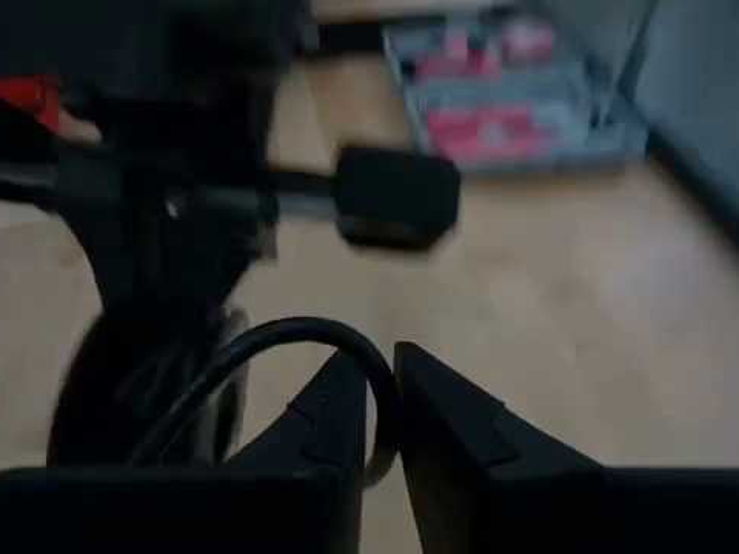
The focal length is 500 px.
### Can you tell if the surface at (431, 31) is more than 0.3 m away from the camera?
yes

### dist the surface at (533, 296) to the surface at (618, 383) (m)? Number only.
0.082

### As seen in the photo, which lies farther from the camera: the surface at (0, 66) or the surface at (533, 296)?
surface at (533, 296)

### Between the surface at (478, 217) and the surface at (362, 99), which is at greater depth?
surface at (362, 99)

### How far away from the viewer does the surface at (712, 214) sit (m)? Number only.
0.436

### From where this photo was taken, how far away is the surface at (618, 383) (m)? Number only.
0.338

